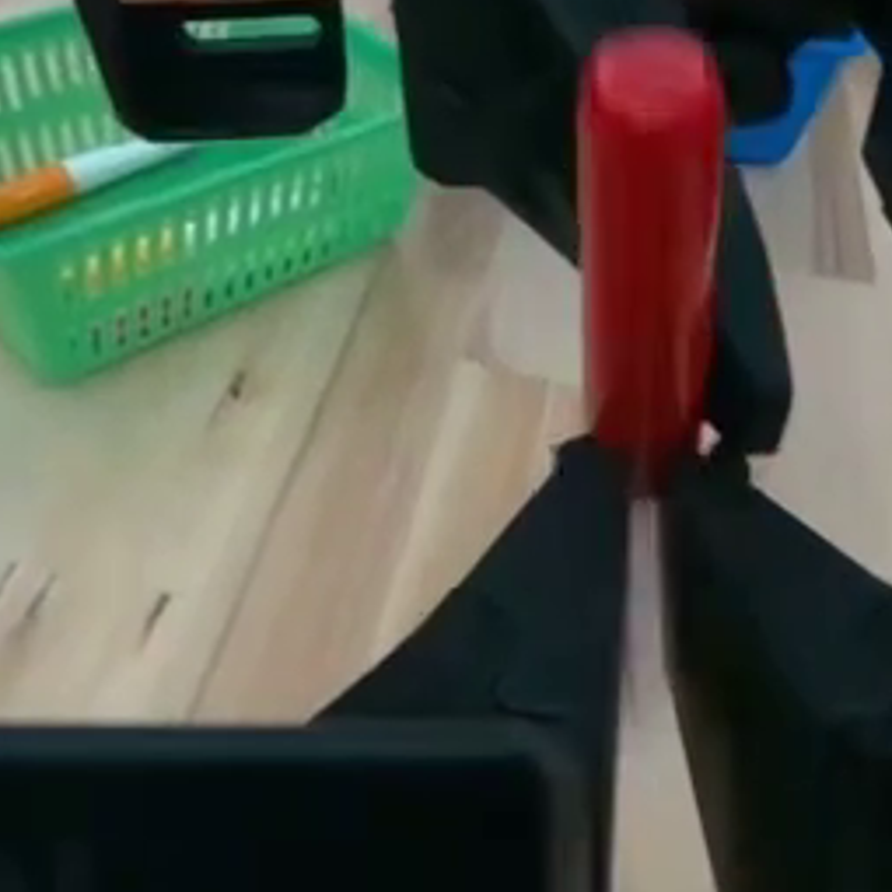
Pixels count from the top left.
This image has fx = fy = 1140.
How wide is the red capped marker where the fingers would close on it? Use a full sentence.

The estimated width of the red capped marker is 1.1 cm.

